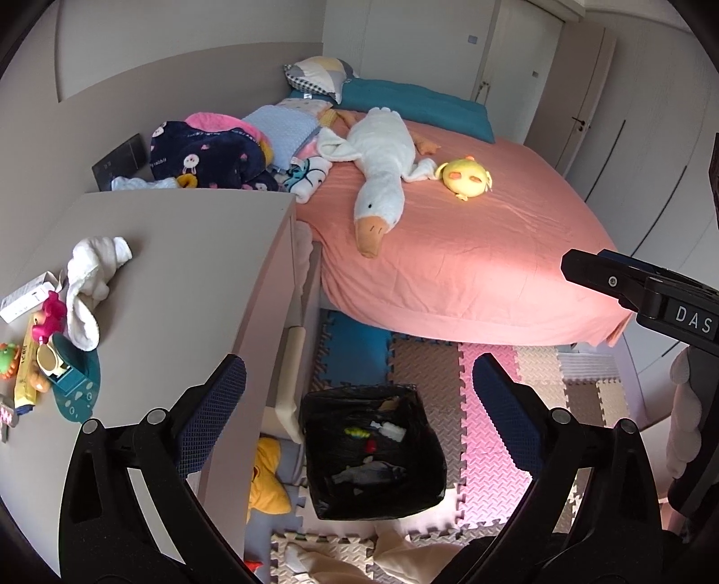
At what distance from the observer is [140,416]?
14.8cm

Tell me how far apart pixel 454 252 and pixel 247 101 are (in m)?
1.089

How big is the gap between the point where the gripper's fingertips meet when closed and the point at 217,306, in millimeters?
161

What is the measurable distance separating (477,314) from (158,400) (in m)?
0.952

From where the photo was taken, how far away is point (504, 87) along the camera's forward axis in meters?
2.799

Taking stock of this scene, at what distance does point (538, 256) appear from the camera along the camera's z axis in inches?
32.32

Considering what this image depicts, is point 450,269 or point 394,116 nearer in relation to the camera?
point 450,269

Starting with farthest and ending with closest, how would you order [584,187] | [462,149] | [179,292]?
1. [584,187]
2. [462,149]
3. [179,292]

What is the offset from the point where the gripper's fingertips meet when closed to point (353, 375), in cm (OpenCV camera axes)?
(-2.5, 29.1, 84.2)

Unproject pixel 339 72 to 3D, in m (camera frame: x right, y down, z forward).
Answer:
(-0.143, -1.398, 1.416)

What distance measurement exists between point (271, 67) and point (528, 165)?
5.415 ft

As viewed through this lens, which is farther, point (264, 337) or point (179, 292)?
point (264, 337)

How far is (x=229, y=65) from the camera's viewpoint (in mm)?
724

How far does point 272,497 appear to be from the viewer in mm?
613

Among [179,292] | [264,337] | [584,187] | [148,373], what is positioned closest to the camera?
[148,373]

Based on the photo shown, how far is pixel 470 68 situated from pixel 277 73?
1.992 m

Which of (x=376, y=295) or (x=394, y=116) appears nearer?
(x=376, y=295)

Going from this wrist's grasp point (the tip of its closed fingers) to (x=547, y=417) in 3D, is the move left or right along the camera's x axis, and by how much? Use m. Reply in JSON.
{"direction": "right", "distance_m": 0.057}

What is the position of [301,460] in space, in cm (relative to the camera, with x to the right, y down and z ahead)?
(-19.1, 55.9, 75.0)

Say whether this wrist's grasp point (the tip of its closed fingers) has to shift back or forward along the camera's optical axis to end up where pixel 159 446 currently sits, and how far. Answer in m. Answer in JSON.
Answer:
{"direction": "back", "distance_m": 0.080}

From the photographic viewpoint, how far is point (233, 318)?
0.729 feet

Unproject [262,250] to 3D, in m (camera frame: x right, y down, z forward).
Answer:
(-0.103, -0.037, 0.277)

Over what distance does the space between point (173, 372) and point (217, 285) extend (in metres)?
0.095

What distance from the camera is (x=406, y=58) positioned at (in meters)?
1.978

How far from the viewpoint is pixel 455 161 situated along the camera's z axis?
3.143 feet

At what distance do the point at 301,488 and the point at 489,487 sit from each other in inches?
25.15

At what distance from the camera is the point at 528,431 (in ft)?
0.206
